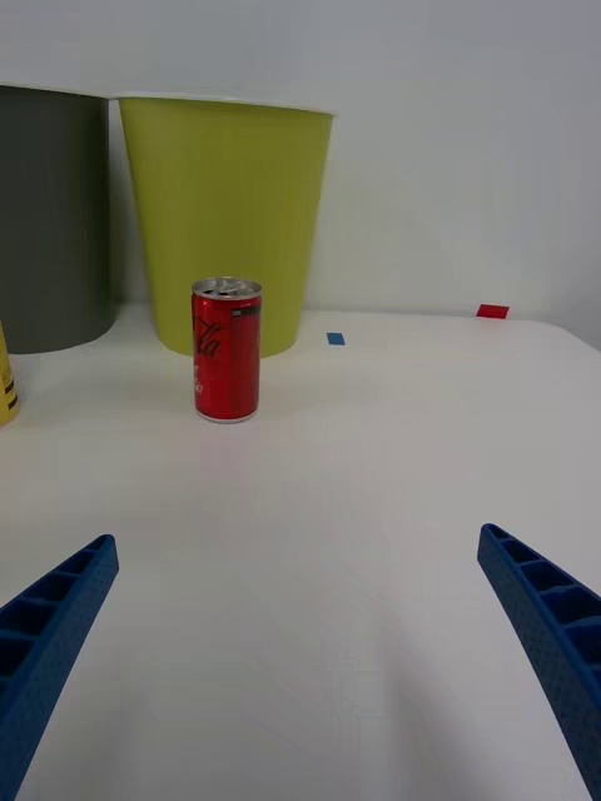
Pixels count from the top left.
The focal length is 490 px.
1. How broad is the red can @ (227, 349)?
5.0 centimetres
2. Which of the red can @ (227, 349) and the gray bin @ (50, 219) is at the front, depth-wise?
The red can
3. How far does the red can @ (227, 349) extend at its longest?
11.1 centimetres
